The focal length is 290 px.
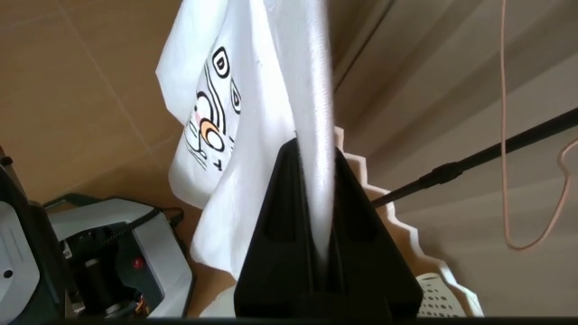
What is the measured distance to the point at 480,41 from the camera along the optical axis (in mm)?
705

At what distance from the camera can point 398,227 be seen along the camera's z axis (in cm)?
136.6

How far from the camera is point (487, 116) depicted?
2.694 feet

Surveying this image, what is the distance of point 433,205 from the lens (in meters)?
1.280

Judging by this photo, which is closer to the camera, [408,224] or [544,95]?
[544,95]

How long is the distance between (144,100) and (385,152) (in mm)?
1068

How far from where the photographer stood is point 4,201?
12.70 inches

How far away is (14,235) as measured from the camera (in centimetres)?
31.0

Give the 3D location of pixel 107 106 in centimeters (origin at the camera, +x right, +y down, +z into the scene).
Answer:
(-74.2, -23.3, 117.2)

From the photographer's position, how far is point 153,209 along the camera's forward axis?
887 millimetres

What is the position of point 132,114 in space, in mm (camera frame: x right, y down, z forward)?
(-647, -206, 1191)

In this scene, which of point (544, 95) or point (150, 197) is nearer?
point (544, 95)

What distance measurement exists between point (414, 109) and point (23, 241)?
1044 mm

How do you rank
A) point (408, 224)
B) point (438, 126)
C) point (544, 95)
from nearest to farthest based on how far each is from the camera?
point (544, 95) < point (438, 126) < point (408, 224)

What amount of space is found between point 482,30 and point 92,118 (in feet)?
4.373

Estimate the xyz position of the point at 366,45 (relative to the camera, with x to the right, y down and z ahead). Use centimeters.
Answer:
(26.8, -40.9, 99.7)

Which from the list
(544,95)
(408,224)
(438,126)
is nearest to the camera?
(544,95)

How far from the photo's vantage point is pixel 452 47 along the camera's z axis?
2.524ft

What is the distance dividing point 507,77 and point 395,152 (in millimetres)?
562

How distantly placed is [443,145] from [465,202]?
0.275m

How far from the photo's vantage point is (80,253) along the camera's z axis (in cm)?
82.4

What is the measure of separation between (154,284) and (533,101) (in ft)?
3.696
